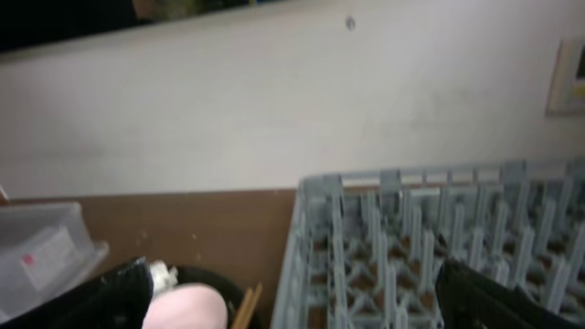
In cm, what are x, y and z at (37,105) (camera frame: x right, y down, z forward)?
(-63.8, -14.6, 74.0)

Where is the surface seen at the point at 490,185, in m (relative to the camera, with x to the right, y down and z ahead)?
(0.324, 0.036, 0.475)

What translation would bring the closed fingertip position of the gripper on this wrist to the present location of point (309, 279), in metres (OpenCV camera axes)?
(0.027, 0.126, 0.316)

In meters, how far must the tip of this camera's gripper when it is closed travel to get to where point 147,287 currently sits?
0.045

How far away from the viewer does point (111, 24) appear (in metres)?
0.624

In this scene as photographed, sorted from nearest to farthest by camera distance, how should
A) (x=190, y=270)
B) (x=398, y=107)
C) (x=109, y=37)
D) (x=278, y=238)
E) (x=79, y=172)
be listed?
(x=190, y=270) < (x=278, y=238) < (x=398, y=107) < (x=109, y=37) < (x=79, y=172)

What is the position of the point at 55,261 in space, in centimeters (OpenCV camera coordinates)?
(-37.8, 15.8, 47.2)

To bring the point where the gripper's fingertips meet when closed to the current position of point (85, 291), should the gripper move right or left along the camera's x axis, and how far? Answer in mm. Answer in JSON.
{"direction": "left", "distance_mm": 47}

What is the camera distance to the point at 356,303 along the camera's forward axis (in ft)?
1.176

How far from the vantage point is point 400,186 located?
499mm

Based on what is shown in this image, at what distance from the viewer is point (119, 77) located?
26.34 inches

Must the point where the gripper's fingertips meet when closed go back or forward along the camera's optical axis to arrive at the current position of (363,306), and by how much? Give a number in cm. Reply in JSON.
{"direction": "forward", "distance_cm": 26.8}

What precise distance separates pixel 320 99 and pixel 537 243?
42.5cm

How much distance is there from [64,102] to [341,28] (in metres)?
0.682

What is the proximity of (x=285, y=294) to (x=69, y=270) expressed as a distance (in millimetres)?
430

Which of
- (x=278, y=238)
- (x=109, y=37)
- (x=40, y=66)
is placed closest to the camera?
(x=278, y=238)

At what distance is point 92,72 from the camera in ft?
2.219

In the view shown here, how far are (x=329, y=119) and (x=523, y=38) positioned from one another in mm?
362

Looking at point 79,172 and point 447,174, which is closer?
point 447,174

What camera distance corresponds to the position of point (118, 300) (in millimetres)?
77

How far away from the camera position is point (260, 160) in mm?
692

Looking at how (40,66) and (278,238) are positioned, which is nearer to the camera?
(278,238)

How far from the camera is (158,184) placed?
77.3 centimetres

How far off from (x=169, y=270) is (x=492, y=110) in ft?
2.157

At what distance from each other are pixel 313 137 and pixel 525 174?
0.376 metres

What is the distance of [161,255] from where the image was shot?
53.5 cm

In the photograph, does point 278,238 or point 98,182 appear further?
point 98,182
